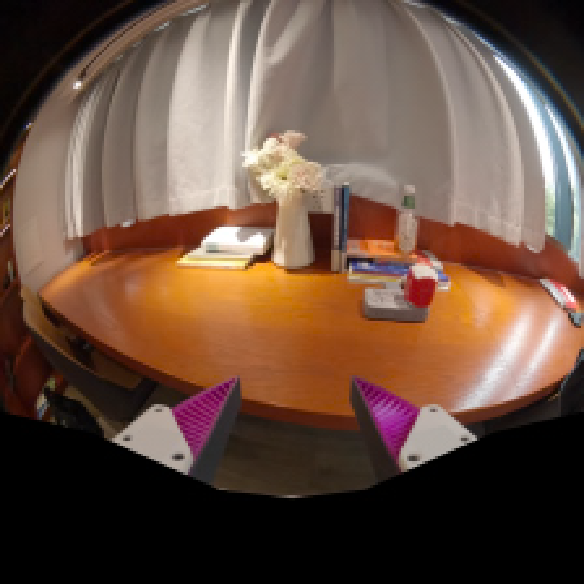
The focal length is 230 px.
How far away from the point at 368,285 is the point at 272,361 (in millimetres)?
329

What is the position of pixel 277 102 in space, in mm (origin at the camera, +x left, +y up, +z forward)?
(44, 553, 493)

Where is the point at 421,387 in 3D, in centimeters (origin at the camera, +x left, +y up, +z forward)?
(-19.3, -14.4, 28.1)

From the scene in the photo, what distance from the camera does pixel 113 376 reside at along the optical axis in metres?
0.505

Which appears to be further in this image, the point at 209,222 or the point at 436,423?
the point at 209,222

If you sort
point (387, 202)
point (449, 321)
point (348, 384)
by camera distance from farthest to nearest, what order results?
1. point (387, 202)
2. point (449, 321)
3. point (348, 384)

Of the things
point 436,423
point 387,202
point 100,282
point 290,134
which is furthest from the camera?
point 100,282

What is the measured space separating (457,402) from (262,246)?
0.630m

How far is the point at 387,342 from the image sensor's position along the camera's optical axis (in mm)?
375

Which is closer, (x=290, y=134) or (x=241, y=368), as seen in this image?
(x=241, y=368)

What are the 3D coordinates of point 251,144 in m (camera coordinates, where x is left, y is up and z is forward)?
(0.112, 0.401, 0.523)

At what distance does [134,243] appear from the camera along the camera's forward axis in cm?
101.0

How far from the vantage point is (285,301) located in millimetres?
510

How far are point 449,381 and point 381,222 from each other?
558mm

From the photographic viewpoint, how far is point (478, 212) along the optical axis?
0.535 metres

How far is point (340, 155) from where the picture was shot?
2.080 ft

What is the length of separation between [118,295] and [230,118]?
64.1cm

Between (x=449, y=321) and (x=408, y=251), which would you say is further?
(x=408, y=251)

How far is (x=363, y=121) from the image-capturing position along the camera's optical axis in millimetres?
544

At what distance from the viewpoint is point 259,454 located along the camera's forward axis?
0.782 metres

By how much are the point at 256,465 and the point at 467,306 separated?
3.132ft

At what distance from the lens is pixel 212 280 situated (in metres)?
0.620

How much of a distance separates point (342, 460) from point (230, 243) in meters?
0.955
